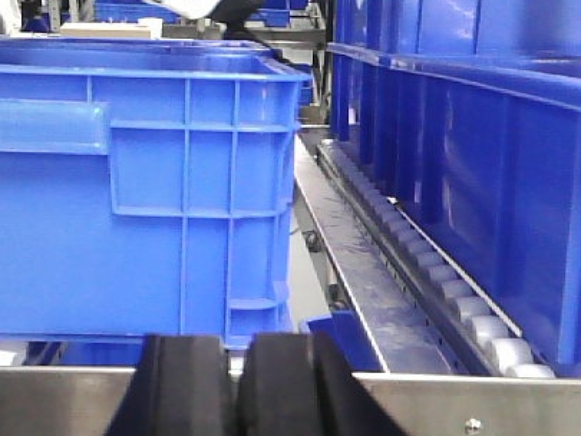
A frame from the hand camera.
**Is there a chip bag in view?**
Nope

**Point to any bin, then give the depth in centimetres.**
(43, 185), 38.1 centimeters

**If I'm looking through this camera, how far away is the point at (475, 346) in centimetres? Tell me briefly.**
48.8 centimeters.

**Is the point at (261, 207) more than 30 centimeters from where the picture was taken?**
Yep

